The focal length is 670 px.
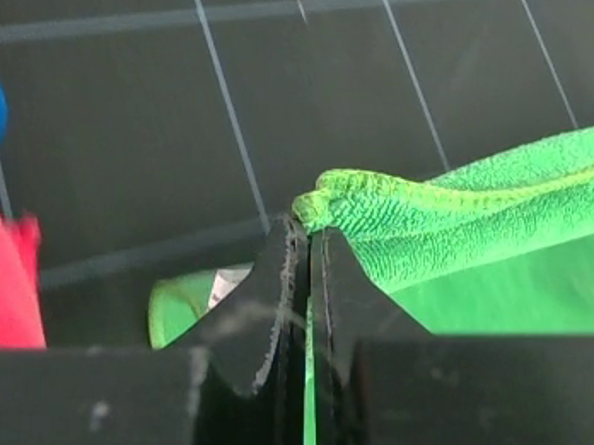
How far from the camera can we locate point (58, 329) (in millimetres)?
267

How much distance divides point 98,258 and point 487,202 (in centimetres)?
17.0

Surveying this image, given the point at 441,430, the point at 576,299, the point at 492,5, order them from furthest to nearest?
the point at 492,5 → the point at 576,299 → the point at 441,430

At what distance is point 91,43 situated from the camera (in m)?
0.299

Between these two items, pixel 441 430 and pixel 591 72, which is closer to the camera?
pixel 441 430

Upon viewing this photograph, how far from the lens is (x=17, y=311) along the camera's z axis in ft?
0.625

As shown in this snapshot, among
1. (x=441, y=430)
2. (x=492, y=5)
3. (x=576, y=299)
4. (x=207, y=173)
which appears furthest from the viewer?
(x=492, y=5)

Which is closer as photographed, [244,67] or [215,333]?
[215,333]

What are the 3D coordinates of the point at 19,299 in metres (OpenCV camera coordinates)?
(-0.078, 0.021, 0.193)

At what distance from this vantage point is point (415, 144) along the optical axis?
0.352m

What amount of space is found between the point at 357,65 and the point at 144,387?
13.07 inches

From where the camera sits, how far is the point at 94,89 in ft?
0.969

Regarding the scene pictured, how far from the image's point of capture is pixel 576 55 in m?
0.416

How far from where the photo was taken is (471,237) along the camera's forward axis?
0.180m

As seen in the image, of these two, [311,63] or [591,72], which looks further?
[591,72]

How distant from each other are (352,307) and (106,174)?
0.704 feet

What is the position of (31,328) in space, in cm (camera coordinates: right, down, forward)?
(-7.4, 2.9, 19.3)

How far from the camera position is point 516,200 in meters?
0.180

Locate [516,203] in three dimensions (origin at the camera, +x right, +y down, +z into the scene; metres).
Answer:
(0.060, -0.005, 0.181)

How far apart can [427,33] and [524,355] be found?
365mm

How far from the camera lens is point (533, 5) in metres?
0.413

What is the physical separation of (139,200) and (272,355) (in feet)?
0.733

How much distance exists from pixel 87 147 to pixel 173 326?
0.277 ft
